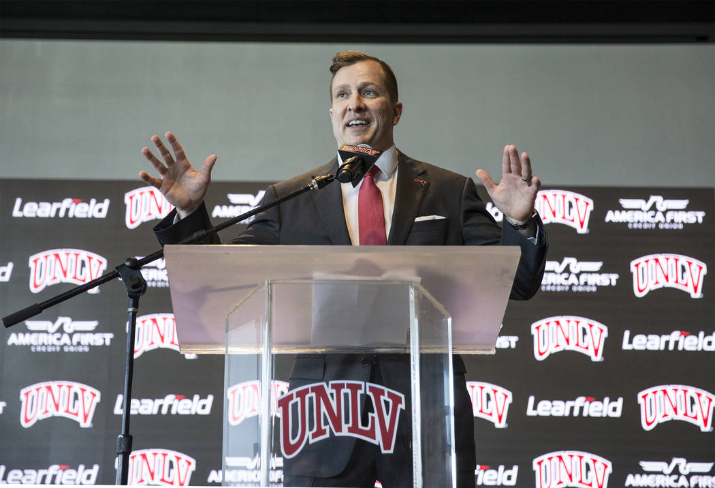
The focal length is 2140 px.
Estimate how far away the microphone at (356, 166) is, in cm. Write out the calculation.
Edges: (338, 152), (382, 153)
Actual span parallel to the image plane ≈ 11.1 cm
Apparent span = sqrt((382 - 338)^2 + (153 - 152)^2) = 44 px
Distance = focal length * actual span / apparent span = 2140 * 11.1 / 44 = 539.9 cm
